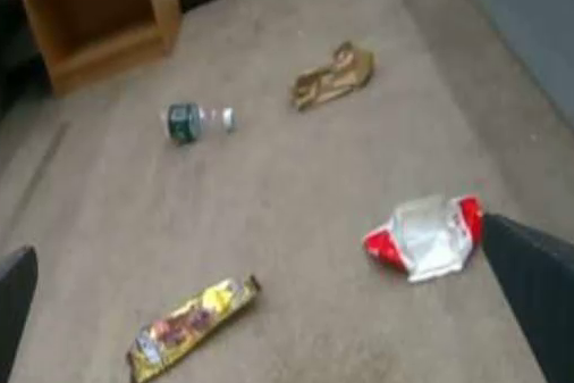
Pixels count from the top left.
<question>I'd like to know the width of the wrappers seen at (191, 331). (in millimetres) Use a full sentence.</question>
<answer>Measured across, the wrappers seen at (191, 331) comes to 63 mm.</answer>
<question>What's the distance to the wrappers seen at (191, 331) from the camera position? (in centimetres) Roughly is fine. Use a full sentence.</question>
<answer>The estimated depth of the wrappers seen at (191, 331) from the camera is 80 cm.</answer>
